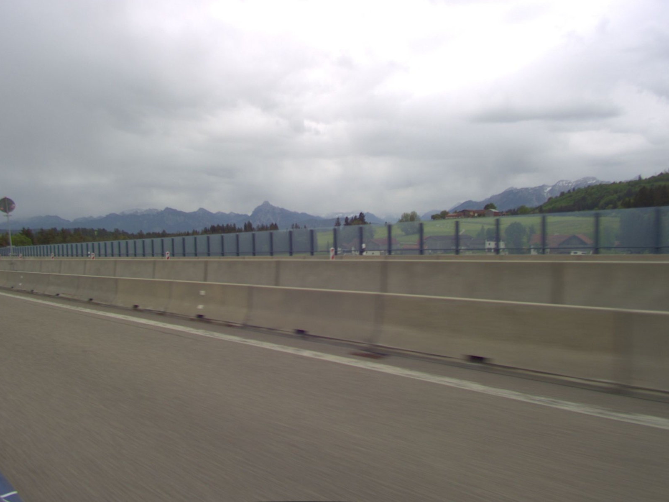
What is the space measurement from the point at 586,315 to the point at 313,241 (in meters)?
20.5

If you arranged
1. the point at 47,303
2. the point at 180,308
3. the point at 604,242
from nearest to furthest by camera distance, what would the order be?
the point at 180,308, the point at 47,303, the point at 604,242

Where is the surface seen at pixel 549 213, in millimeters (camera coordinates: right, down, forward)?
(9682, -1626, 19583)

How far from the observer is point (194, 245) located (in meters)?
36.7

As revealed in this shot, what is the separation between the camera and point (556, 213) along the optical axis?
19.3 meters

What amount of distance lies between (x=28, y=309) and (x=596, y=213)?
2128 centimetres

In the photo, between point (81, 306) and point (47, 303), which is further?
point (47, 303)

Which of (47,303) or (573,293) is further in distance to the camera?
(47,303)

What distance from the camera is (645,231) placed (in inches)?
690

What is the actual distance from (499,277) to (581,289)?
113 centimetres

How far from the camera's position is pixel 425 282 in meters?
7.79

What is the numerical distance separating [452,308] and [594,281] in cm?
219

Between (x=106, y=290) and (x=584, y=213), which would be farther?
(x=584, y=213)

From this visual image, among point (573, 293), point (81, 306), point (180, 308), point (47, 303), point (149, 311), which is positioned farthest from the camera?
point (47, 303)

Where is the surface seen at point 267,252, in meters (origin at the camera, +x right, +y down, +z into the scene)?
(-5.05, 0.09, 31.00)

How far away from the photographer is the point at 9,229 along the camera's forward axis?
66.8 feet

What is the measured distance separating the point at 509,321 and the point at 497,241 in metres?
16.6

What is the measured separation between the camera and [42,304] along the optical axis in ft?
41.6

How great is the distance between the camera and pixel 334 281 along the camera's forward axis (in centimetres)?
905

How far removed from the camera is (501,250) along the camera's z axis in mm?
20770

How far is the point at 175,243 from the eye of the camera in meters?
39.1

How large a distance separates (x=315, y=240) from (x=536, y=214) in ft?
38.1

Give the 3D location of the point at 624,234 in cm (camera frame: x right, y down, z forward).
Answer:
(1184, -64, 1795)
